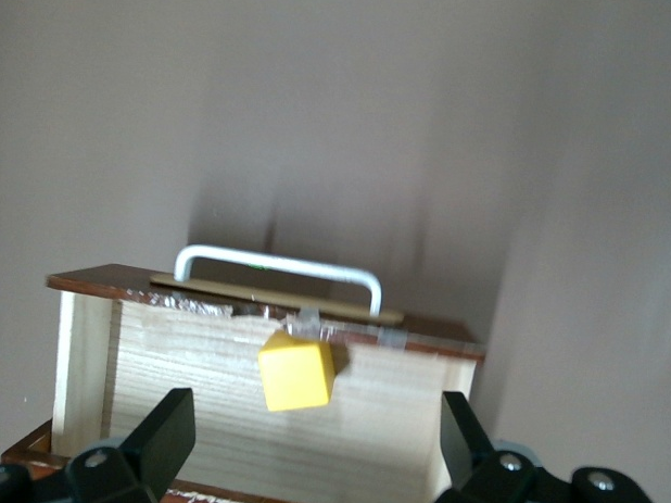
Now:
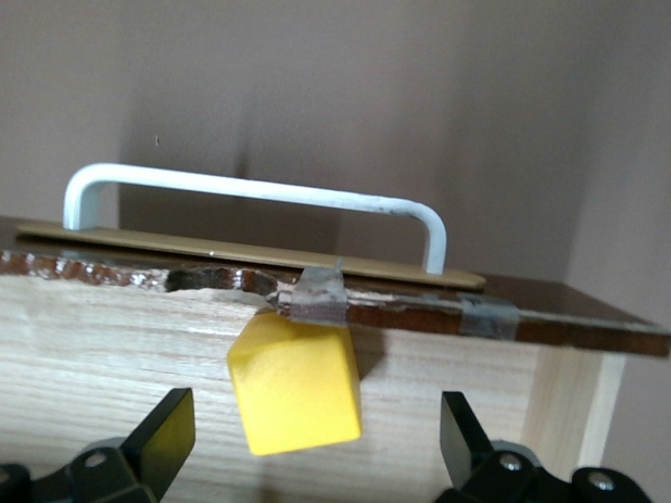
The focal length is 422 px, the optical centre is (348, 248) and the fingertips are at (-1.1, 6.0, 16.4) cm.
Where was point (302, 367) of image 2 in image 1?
[297, 362]
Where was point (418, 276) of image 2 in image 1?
[363, 316]
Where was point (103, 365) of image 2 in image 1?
[182, 358]
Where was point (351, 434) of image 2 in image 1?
[323, 401]
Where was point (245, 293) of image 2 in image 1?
[269, 320]
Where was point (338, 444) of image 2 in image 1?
[318, 412]
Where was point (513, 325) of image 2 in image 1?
[403, 343]
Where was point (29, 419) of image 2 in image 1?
[137, 389]
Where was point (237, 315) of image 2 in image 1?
[263, 332]
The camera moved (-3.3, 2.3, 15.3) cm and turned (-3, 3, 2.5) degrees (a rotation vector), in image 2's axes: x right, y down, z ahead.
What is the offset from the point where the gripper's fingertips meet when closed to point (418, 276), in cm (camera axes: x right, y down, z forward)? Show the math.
Same point in image 1: (363, 316)
Lens distortion: small
Corrected for the turn = (363, 316) rotated by (3, -3, -2.5) degrees = (343, 293)
Disparity in x = 343 − 418 = -75 px
Pixels from centre = 343 − 348 = -5 px
Depth = (focal length × move right − pixels from centre × move ahead) ÷ disparity = (422 × (-3.3) − (-5) × 15.3) ÷ (-75) = (-1392.6 − (-76.5)) ÷ (-75) = -1316.1 ÷ (-75) = 17.5 cm
Right of the camera = (x − centre x) × depth ÷ focal length = (418 − 348) × 17.5 ÷ 422 = 2.9 cm
Down from the camera = (y − centre y) × depth ÷ focal length = (276 − 248) × 17.5 ÷ 422 = 1.2 cm
Offset = (right, down, depth) − fingertips = (2.9, 1.2, 17.5) − (-1.1, 6.0, 16.4) = (4.0, -4.8, 1.1) cm
Is that point where the fingertips would close? no
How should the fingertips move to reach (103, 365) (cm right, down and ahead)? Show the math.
Same point in image 1: (182, 358)
Lens distortion: small
Corrected for the turn = (182, 358) rotated by (3, -3, -2.5) degrees = (163, 344)
Disparity in x = 163 − 103 = 60 px
Pixels from centre = 163 − 348 = -185 px
Depth = (focal length × move right − pixels from centre × move ahead) ÷ disparity = (422 × (-3.3) − (-185) × 15.3) ÷ 60 = (-1392.6 − (-2830.5)) ÷ 60 = 1437.9 ÷ 60 = 24.0 cm
Right of the camera ≈ -14.1 cm
Down from the camera ≈ 6.8 cm
Offset = (right, down, depth) − fingertips = (-14.1, 6.8, 24.0) − (-1.1, 6.0, 16.4) = (-13.0, 0.8, 7.6) cm
Is that point where the fingertips would close? no
